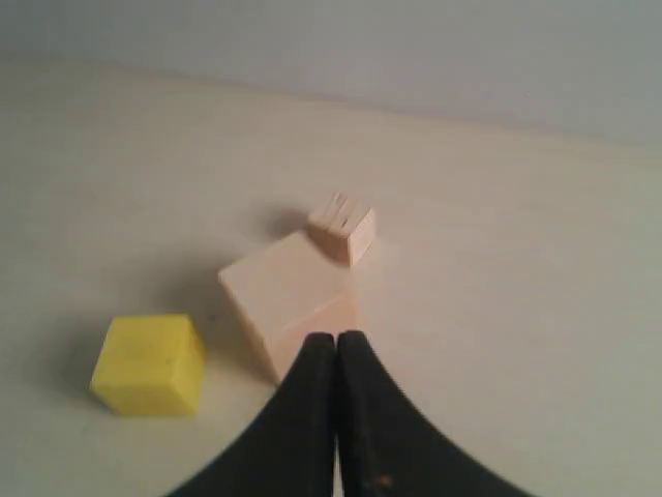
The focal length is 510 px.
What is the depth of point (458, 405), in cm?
38.9
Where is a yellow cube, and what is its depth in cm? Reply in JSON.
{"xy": [150, 367], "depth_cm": 37.0}
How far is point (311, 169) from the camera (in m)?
0.614
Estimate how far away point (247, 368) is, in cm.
43.0
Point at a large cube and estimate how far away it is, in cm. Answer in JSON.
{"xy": [288, 292], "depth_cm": 38.4}
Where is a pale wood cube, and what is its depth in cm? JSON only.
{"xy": [341, 227], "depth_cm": 47.1}
